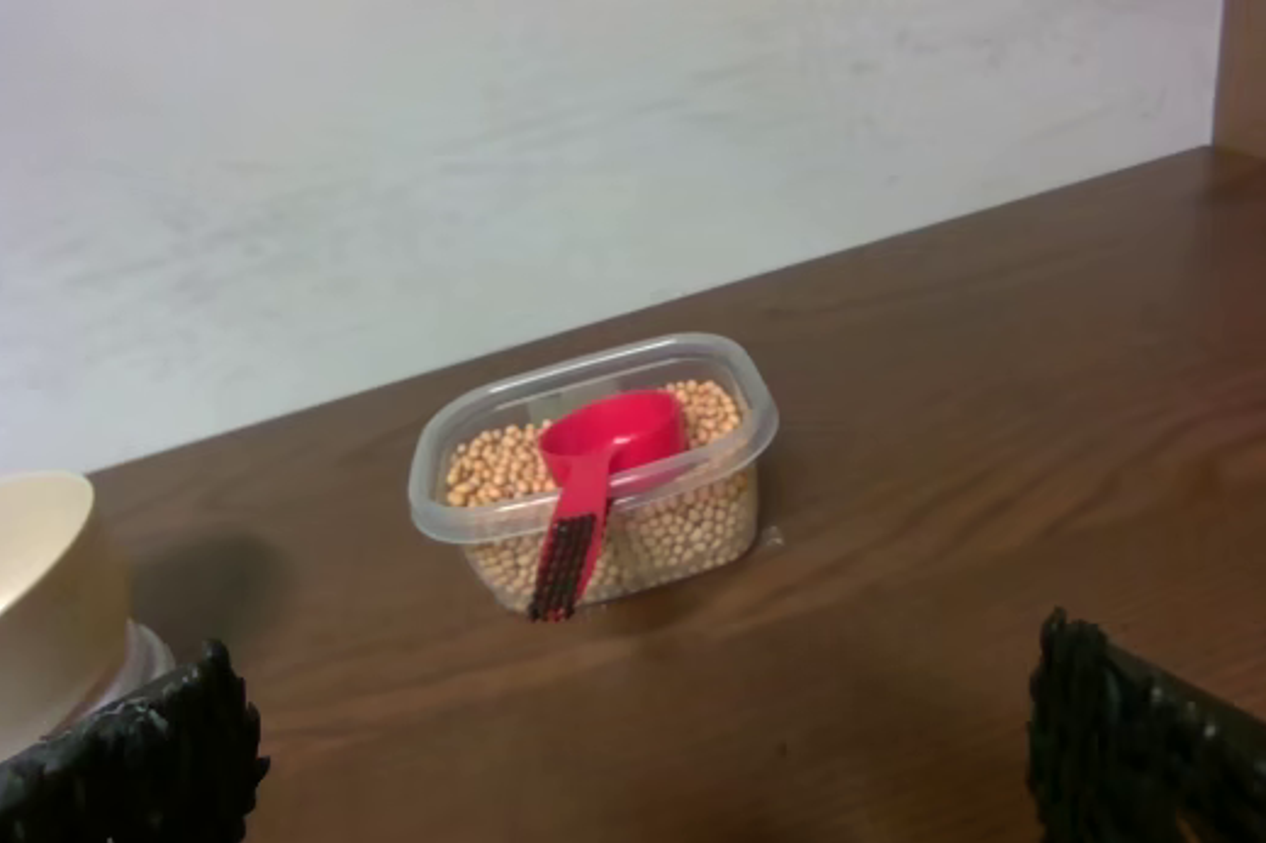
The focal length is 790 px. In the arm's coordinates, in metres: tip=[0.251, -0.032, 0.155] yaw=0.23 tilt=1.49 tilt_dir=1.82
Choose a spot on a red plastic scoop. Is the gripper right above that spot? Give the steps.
Red plastic scoop: at (617, 434)
Spot straight below the gripper: below the image
Error right in the image ≈ -0.028 m
Error up in the image ≈ 0.243 m
Image right, in the arm's axes = (cos(yaw), sin(yaw)) = (cos(0.23), sin(0.23)) = (0.974, 0.228)
Image up, in the arm's axes = (-sin(yaw), cos(yaw)) = (-0.228, 0.974)
Move = error right × image right + error up × image up = -0.028 × (0.974, 0.228) + 0.243 × (-0.228, 0.974) = (-0.083, 0.230) m
Target = tip + move = (0.251, -0.032) + (-0.083, 0.230) = (0.168, 0.198) m
Distance to move = √((-0.083)² + 0.230²) = 0.245 m
Lined up (within 0.02 m)? 0.245 ≥ 0.02, so no
